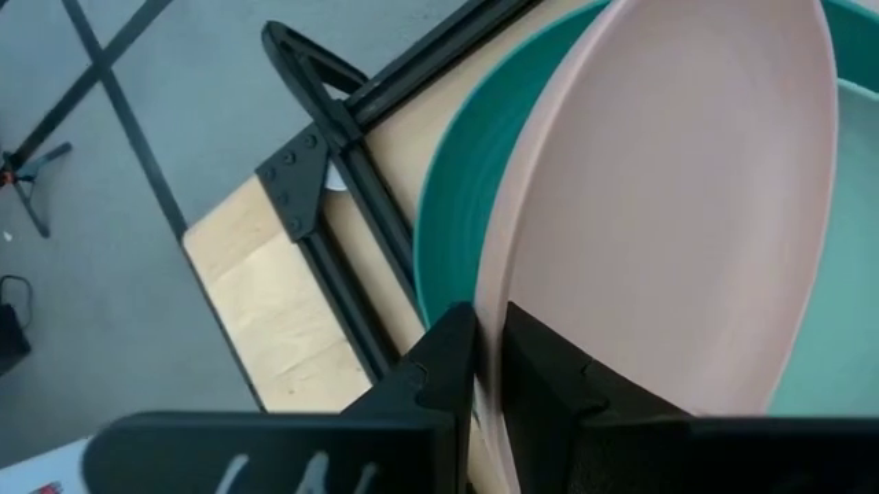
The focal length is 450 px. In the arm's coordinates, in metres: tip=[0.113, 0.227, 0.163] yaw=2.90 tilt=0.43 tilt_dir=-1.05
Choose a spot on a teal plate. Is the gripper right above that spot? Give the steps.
Teal plate: at (828, 386)
Going straight down, the gripper lands at: (546, 272)
Gap right in the picture ≈ 0.138 m
Gap up in the picture ≈ -0.053 m
Picture right, in the arm's axes = (cos(yaw), sin(yaw)) = (cos(2.90), sin(2.90)) = (-0.971, 0.239)
Picture up, in the arm's axes = (-sin(yaw), cos(yaw)) = (-0.239, -0.971)
Move = gap right × picture right + gap up × picture up = 0.138 × (-0.971, 0.239) + (-0.053) × (-0.239, -0.971) = (-0.121, 0.084) m
Target = tip + move = (0.113, 0.227) + (-0.121, 0.084) = (-0.008, 0.311) m
Length of the move = √((-0.121)² + 0.084²) = 0.147 m
Lined up (within 0.02 m)? 0.147 ≥ 0.02, so no
